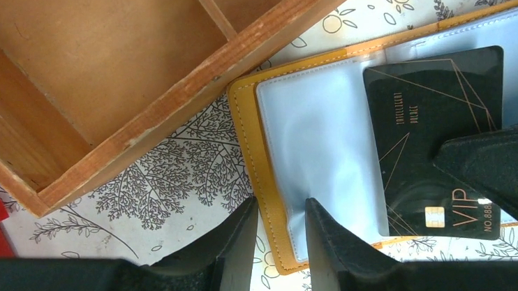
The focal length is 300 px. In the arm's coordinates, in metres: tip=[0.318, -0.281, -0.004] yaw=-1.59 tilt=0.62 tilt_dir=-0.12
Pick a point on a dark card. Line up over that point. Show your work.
Dark card: at (434, 95)
Going straight down, the gripper lands at: (282, 203)
Gap right in the picture ≈ 0.065 m
Gap up in the picture ≈ 0.052 m
Picture right, in the arm's axes = (cos(yaw), sin(yaw)) = (cos(-1.59), sin(-1.59)) = (-0.019, -1.000)
Picture up, in the arm's axes = (-sin(yaw), cos(yaw)) = (1.000, -0.019)
Move = gap right × picture right + gap up × picture up = 0.065 × (-0.019, -1.000) + 0.052 × (1.000, -0.019) = (0.051, -0.066) m
Goal = tip + move = (0.318, -0.281) + (0.051, -0.066) = (0.369, -0.347) m
Distance to move = √(0.051² + (-0.066)²) = 0.083 m
Lined up already (within 0.02 m)? 0.083 ≥ 0.02, so no
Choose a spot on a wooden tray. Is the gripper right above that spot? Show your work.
Wooden tray: at (112, 64)
Going straight down, the gripper lands at: (282, 203)
Gap right in the picture ≈ -0.074 m
Gap up in the picture ≈ 0.066 m
Picture right, in the arm's axes = (cos(yaw), sin(yaw)) = (cos(-1.59), sin(-1.59)) = (-0.019, -1.000)
Picture up, in the arm's axes = (-sin(yaw), cos(yaw)) = (1.000, -0.019)
Move = gap right × picture right + gap up × picture up = -0.074 × (-0.019, -1.000) + 0.066 × (1.000, -0.019) = (0.067, 0.073) m
Goal = tip + move = (0.318, -0.281) + (0.067, 0.073) = (0.385, -0.208) m
Distance to move = √(0.067² + 0.073²) = 0.099 m
Lined up (within 0.02 m)? 0.099 ≥ 0.02, so no
